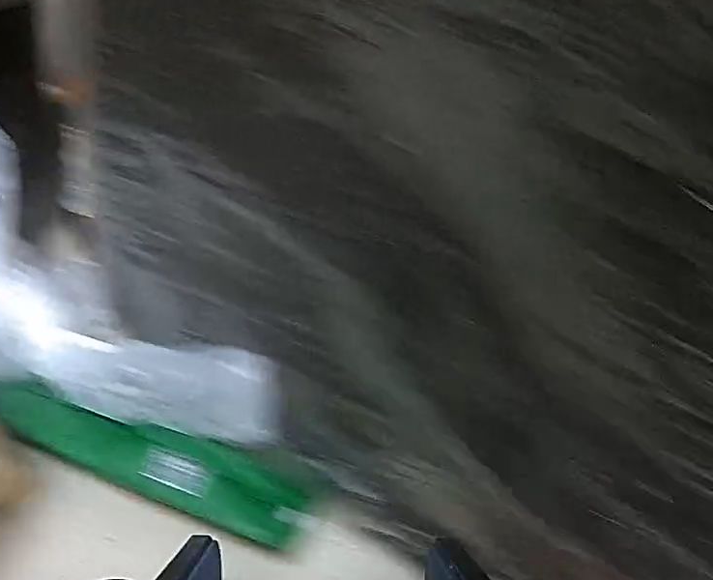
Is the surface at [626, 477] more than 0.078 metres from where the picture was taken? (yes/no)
Yes
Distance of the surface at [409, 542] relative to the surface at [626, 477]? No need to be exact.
Around 0.10 metres
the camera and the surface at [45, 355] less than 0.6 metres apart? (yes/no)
Yes
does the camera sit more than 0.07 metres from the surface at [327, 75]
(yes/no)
Yes
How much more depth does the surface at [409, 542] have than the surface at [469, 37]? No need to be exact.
Around 0.09 metres
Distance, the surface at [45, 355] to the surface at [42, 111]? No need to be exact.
Around 0.19 metres
